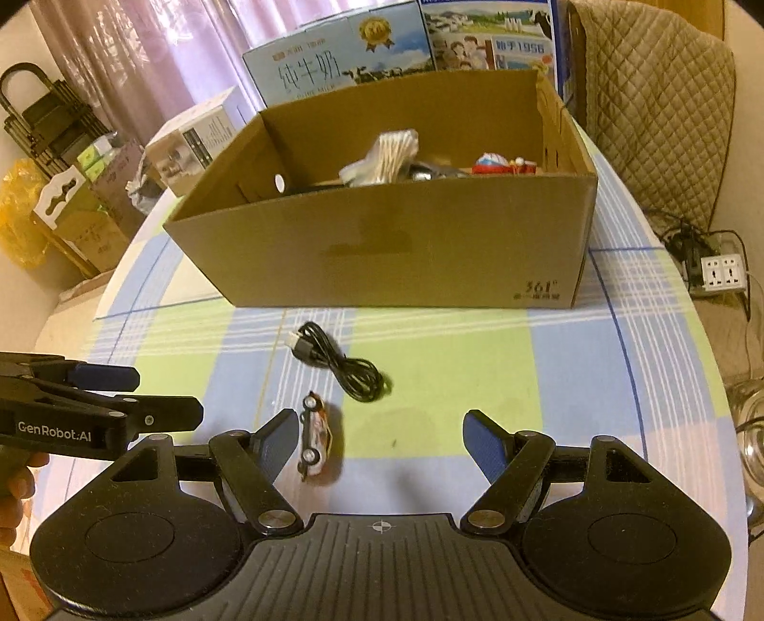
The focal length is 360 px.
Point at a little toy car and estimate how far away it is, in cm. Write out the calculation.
Position in the image: (315, 437)
Opposite edges: (314, 477), (319, 395)
Size in pixels = √((319 - 314)² + (477 - 395)²) = 82 px
Actual size ≈ 5.8 cm
Depth = focal length · actual size / size in pixels = 360 · 5.8 / 82 = 25.5 cm
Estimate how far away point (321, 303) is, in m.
0.323
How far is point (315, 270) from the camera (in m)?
0.281
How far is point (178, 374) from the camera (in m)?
0.337
